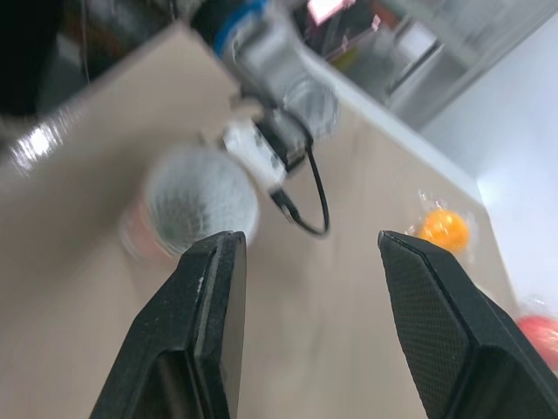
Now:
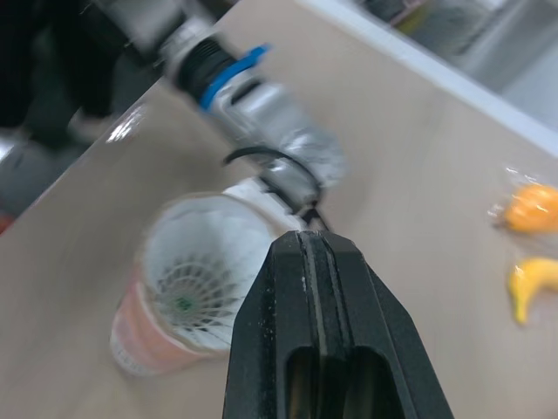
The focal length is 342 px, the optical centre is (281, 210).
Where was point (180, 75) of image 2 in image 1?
moved
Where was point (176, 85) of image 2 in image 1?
moved
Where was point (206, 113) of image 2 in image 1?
moved
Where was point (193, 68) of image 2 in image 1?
moved
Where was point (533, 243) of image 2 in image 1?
hidden
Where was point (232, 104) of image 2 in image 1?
moved
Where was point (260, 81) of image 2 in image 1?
moved
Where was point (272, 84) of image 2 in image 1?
moved
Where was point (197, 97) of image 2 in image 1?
moved
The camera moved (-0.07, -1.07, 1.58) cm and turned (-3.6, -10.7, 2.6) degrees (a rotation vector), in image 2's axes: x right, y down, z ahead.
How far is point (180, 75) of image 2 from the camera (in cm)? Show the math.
Same point in image 1: it moved, so can't triangulate
Depth by eye ≈ 25.2 cm
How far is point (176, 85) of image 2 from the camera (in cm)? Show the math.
Same point in image 1: it moved, so can't triangulate
Depth by eye ≈ 26.2 cm
